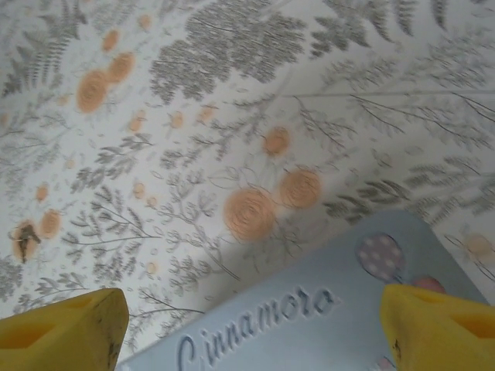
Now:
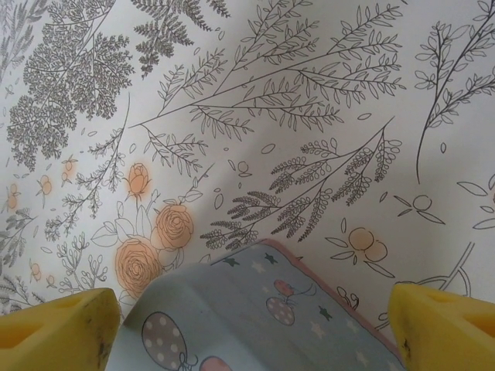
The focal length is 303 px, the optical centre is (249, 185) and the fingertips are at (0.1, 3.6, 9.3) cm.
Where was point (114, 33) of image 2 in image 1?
[294, 16]
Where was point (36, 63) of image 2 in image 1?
[204, 17]
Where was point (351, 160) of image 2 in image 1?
[489, 181]
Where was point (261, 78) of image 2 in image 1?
[426, 93]
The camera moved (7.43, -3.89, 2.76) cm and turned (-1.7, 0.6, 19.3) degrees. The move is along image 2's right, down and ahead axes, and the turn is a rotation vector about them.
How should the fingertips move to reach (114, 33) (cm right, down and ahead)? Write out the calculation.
In image 1: (294, 16)
Lens distortion: small
With the camera's turn undone = (294, 16) rotated by (1.7, -0.6, -19.3) degrees = (231, -1)
Disparity in x = 231 - 114 = 117 px
Pixels from centre = 231 - 249 = -18 px
Depth = (focal length × move right - pixels from centre × move ahead) / disparity = (303 × 7.43 - (-18) × 2.76) / 117 = (2251.29 - (-49.68)) / 117 = 2300.97 / 117 = 19.7 cm
Right of the camera ≈ -8.9 cm
Down from the camera ≈ -10.0 cm
From the fingertips = (right, down, depth) - fingertips = (-8.9, -10.0, 19.7) - (0.1, 3.6, 9.3) = (-9.0, -13.6, 10.4) cm
Between the fingers? no
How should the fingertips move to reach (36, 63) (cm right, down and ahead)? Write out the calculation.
In image 1: (204, 17)
Lens distortion: small
With the camera's turn undone = (204, 17) rotated by (1.7, -0.6, -19.3) degrees = (145, 30)
Disparity in x = 145 - 36 = 109 px
Pixels from centre = 145 - 249 = -104 px
Depth = (focal length × move right - pixels from centre × move ahead) / disparity = (303 × 7.43 - (-104) × 2.76) / 109 = (2251.29 - (-287.04)) / 109 = 2538.33 / 109 = 23.3 cm
Right of the camera ≈ -16.6 cm
Down from the camera ≈ -9.5 cm
From the fingertips = (right, down, depth) - fingertips = (-16.6, -9.5, 23.3) - (0.1, 3.6, 9.3) = (-16.7, -13.1, 14.0) cm
Between the fingers? no
